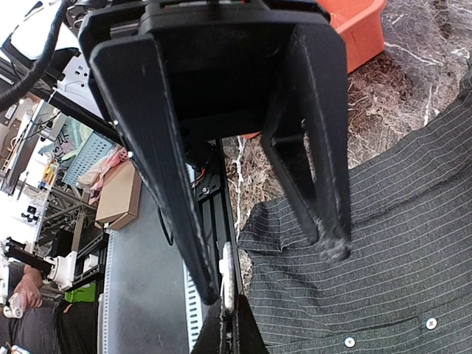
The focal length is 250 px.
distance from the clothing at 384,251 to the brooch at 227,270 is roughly 0.229 m
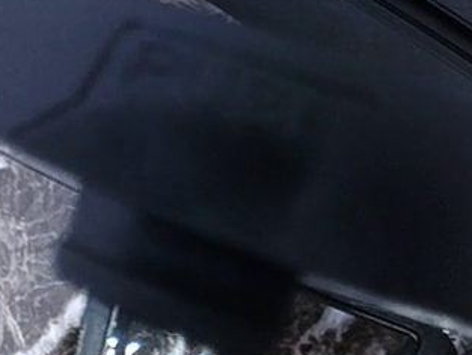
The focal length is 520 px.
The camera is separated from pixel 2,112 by 0.112 m.
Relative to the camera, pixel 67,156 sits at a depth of 0.107 m.
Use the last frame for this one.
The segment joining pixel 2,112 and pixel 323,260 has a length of 0.079 m.
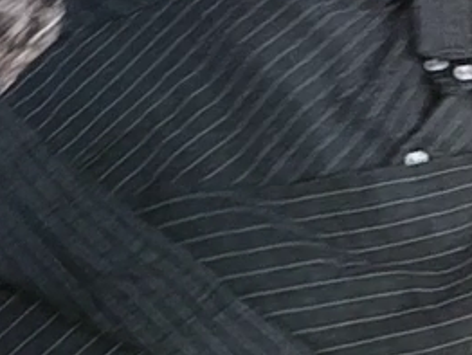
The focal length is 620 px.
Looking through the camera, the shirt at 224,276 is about 0.323 m away.
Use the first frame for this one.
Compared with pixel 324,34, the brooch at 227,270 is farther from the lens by 0.024 m.
